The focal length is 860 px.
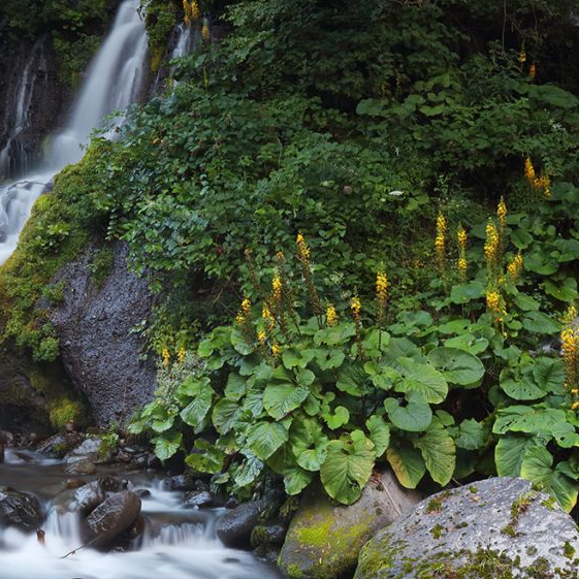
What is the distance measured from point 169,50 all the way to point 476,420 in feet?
21.4

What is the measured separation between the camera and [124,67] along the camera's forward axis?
10.9m

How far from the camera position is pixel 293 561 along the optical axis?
514 cm

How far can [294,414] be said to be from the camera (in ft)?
17.6

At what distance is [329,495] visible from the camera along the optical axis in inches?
204

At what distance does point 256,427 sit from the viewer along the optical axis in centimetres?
532

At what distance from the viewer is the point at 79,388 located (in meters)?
7.81

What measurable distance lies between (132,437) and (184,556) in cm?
187

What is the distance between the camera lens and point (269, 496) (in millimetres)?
5793

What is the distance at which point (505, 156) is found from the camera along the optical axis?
810 centimetres

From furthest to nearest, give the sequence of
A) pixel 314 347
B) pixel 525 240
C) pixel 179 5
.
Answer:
pixel 179 5 > pixel 525 240 > pixel 314 347

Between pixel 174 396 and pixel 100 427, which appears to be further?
pixel 100 427

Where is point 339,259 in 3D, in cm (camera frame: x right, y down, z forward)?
(38, -23, 671)

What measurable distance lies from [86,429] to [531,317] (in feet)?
13.4

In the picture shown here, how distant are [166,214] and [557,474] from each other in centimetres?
400

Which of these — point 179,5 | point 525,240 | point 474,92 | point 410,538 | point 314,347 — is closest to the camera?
point 410,538

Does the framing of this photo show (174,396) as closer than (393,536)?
No

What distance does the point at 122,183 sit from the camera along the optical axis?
317 inches

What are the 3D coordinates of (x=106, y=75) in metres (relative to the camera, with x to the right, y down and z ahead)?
(-2.35, -2.75, 11.00)

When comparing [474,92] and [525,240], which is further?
[474,92]

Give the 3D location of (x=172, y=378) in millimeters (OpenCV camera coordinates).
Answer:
(-898, 681, 6665)

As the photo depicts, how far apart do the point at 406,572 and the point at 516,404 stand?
1478 mm

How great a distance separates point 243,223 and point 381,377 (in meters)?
2.14
